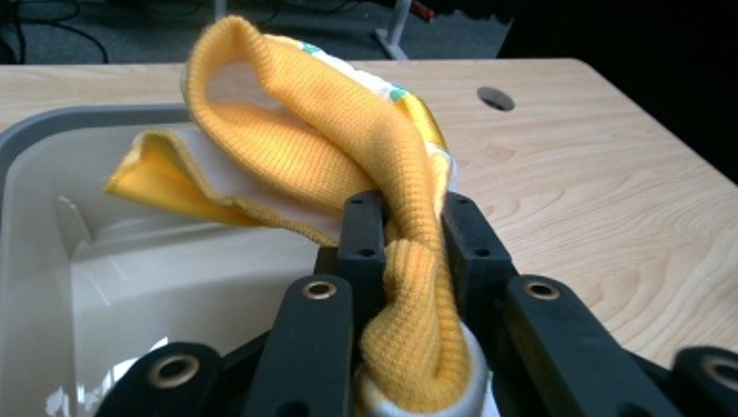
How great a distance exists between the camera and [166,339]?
22.8cm

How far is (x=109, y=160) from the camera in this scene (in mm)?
228

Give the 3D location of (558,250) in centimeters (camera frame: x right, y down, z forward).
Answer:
(16.4, 3.6, 35.9)

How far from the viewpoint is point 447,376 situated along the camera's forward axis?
6.9 centimetres

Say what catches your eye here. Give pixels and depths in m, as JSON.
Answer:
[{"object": "bin", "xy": [0, 191], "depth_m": 0.173}]

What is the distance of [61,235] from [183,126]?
9.2 centimetres

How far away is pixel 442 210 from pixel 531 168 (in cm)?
36.5

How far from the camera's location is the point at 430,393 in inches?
2.60

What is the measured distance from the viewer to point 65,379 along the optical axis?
19.6 cm

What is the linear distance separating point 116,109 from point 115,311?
11.1cm

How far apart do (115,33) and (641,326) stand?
1781mm

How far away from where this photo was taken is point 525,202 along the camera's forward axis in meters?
0.389

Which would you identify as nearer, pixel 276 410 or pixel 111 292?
pixel 276 410

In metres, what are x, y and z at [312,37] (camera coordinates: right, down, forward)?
(-0.247, -0.755, 1.802)

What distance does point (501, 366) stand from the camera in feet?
0.249

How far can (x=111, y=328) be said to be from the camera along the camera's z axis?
8.83 inches

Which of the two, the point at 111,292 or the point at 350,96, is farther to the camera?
the point at 111,292

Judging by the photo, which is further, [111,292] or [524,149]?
[524,149]
